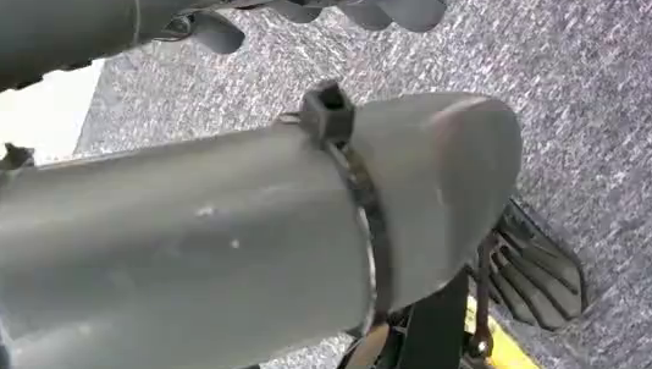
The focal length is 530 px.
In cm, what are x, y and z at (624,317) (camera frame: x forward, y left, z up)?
(57.0, -31.6, -14.0)

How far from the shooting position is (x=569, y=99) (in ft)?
1.915

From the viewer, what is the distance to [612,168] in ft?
1.844

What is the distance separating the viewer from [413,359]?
362 mm

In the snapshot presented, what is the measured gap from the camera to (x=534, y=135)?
24.16 inches

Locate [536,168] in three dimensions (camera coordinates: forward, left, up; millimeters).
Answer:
(615, -244, 20)

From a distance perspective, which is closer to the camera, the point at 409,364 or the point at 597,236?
the point at 409,364

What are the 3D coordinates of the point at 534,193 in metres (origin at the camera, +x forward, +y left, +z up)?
(0.618, -0.241, -0.010)

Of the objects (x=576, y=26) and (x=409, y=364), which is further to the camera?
(x=576, y=26)

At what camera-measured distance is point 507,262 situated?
0.621 m

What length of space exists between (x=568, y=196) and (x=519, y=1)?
23.1cm

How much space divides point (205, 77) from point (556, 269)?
2.324 feet

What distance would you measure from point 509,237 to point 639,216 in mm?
132

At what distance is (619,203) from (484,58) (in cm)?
22.6

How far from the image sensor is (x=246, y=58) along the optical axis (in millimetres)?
920

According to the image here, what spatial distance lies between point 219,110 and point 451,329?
71.0 centimetres

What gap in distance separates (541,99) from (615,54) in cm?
8.7

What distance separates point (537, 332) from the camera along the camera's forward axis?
632mm

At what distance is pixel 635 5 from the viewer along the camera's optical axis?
1.754 feet

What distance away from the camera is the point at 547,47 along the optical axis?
23.43 inches
